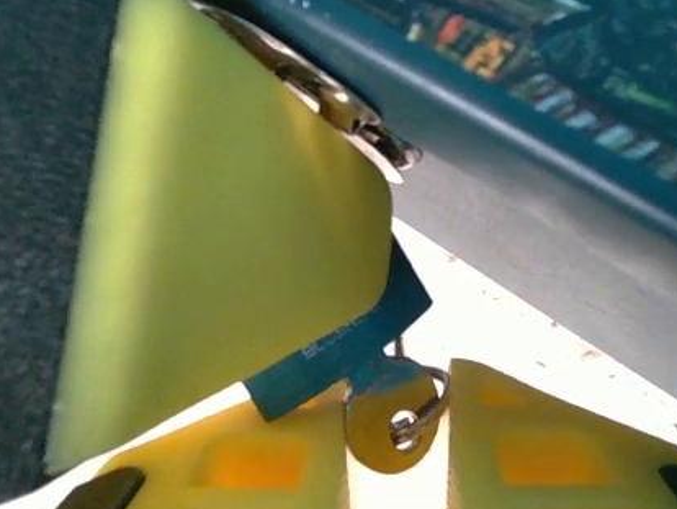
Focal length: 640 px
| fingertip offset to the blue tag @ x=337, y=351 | Left: 0.007 m / up: 0.020 m / back: 0.011 m. |
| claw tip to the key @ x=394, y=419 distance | 0.012 m. |
